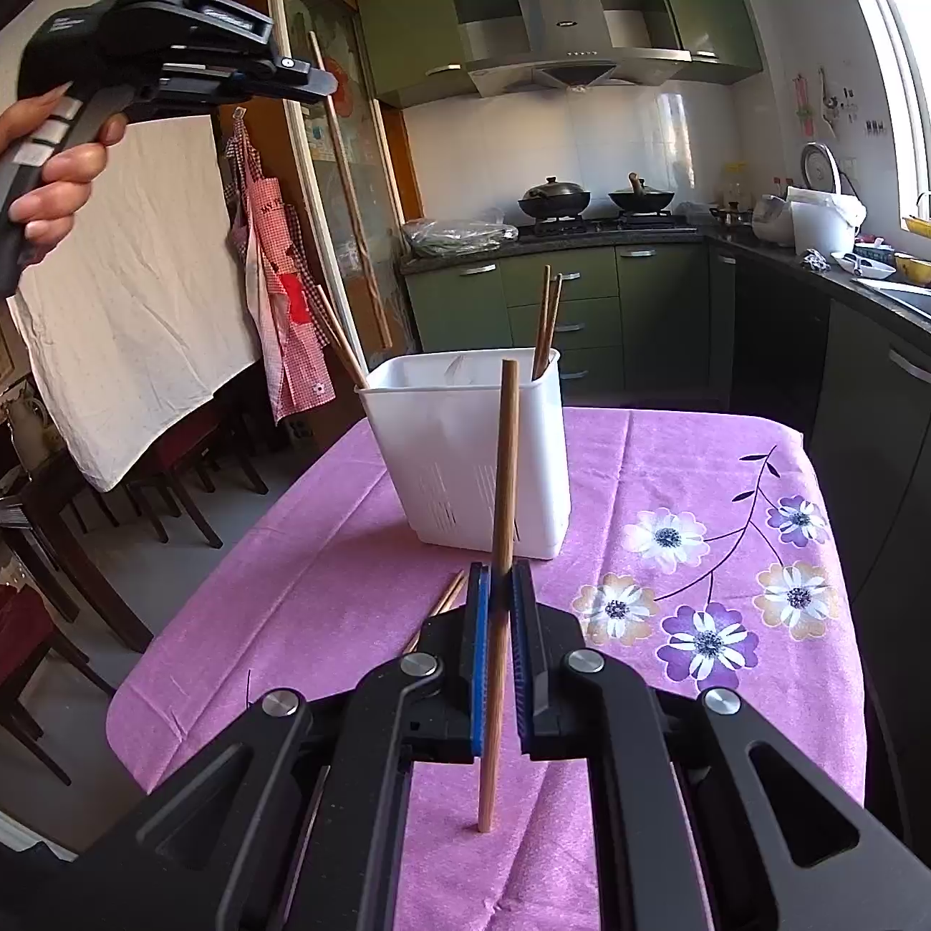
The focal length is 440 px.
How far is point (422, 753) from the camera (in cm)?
6.7
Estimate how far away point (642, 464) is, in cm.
43.3
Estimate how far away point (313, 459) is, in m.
2.087
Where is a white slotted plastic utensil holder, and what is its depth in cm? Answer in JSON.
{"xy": [468, 459], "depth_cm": 31.0}
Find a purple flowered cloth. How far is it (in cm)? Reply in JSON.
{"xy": [711, 545], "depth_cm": 32.7}
